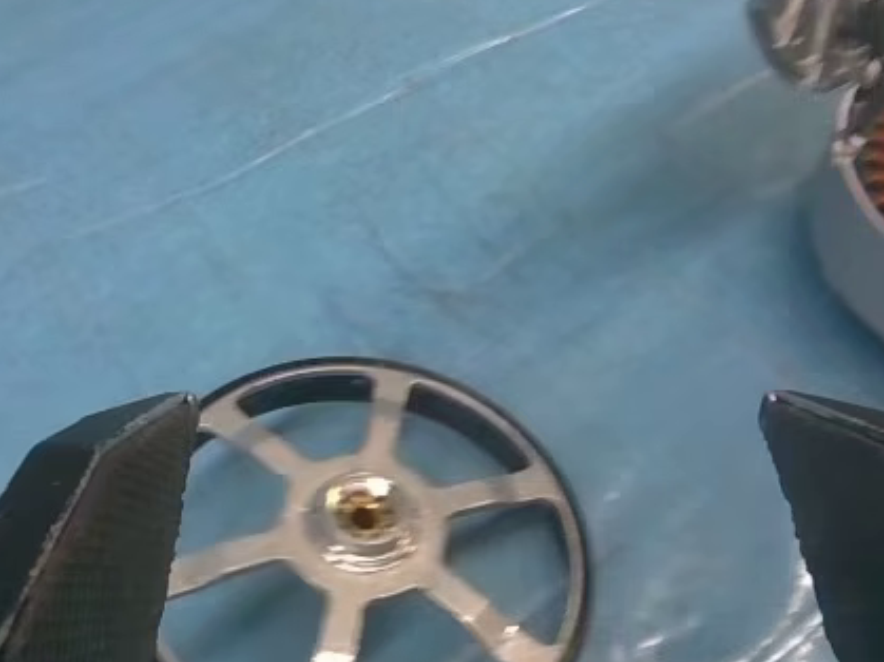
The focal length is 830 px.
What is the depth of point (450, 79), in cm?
24.8
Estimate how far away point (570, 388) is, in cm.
18.7
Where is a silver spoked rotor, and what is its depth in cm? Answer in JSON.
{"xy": [363, 528], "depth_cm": 15.2}
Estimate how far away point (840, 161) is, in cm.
17.4
